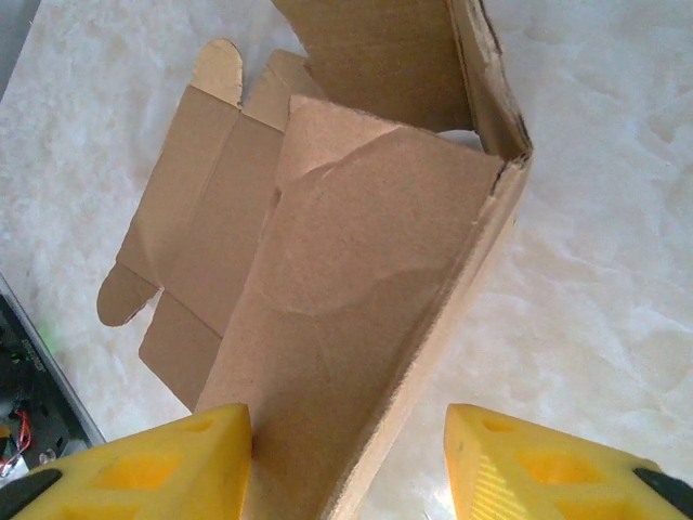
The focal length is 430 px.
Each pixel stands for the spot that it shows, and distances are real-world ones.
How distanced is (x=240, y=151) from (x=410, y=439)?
20.9cm

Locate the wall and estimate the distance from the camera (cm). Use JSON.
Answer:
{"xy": [357, 249], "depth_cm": 8.2}

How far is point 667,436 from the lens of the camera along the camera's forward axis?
174 millimetres

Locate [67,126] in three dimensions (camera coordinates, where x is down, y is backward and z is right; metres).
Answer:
(-0.133, -0.405, -0.268)

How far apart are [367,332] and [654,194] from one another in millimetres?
171

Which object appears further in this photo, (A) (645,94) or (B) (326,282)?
(A) (645,94)

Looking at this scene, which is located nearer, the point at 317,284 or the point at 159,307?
the point at 317,284

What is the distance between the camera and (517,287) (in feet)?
0.676

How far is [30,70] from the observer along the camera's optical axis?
0.447 meters

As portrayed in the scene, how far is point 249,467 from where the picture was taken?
0.091 m

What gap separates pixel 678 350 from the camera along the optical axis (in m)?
0.175

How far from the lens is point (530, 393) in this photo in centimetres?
20.0

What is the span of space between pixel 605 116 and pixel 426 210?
0.168m

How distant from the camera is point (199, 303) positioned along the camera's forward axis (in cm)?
29.7

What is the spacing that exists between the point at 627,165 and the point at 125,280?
1.136 ft

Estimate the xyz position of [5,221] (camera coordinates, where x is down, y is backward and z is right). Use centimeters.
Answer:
(-4.6, -44.6, -36.1)

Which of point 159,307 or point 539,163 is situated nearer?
point 539,163

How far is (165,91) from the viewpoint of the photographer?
34.1 cm
